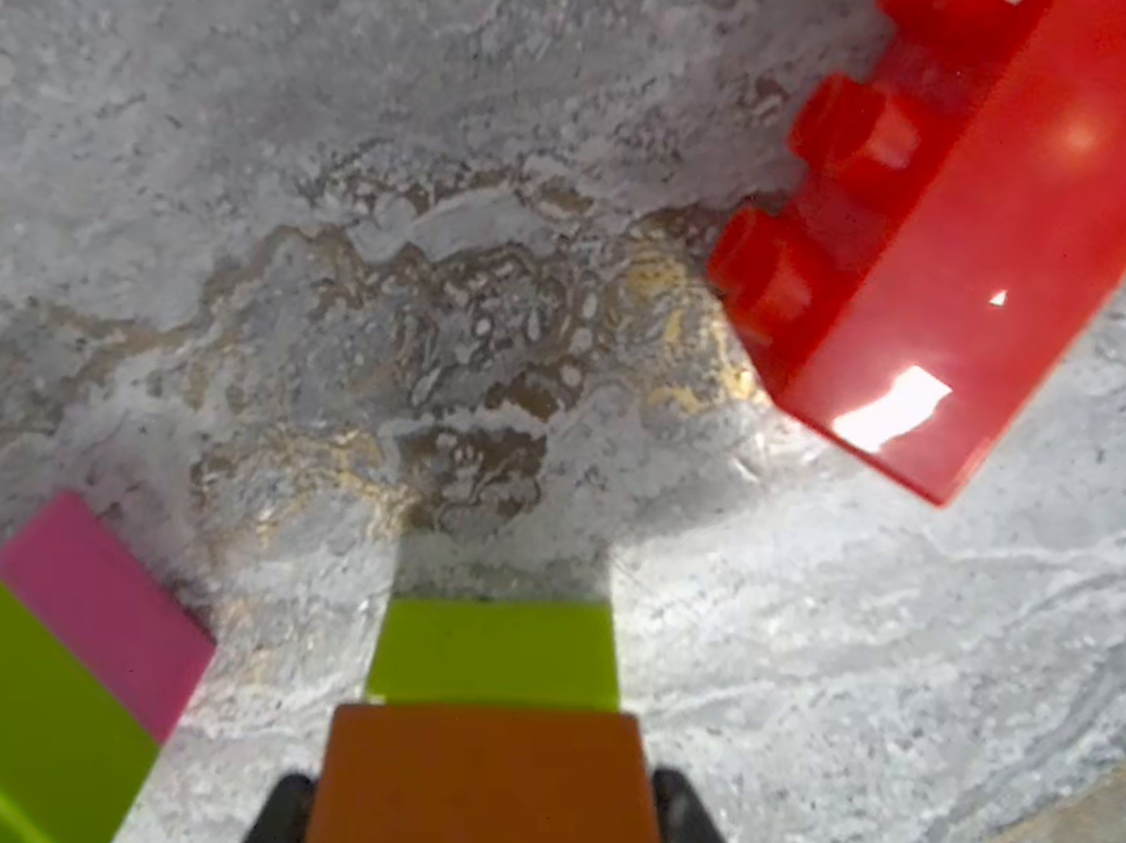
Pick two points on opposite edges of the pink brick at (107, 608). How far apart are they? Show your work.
Real size ≈ 3.0 cm
Endpoints: (27, 525), (191, 696)
Apparent size = √((191 - 27)² + (696 - 525)²) = 237 px
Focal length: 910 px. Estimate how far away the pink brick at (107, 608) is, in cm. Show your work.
Distance = focal length × real size / apparent size = 910 × 3.0 / 237 = 11.5 cm
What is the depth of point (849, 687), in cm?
12.8
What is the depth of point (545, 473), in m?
0.123
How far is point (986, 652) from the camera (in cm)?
12.5
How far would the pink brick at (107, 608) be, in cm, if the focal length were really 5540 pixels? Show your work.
Distance = focal length × real size / apparent size = 5540 × 3.0 / 237 = 70.1 cm
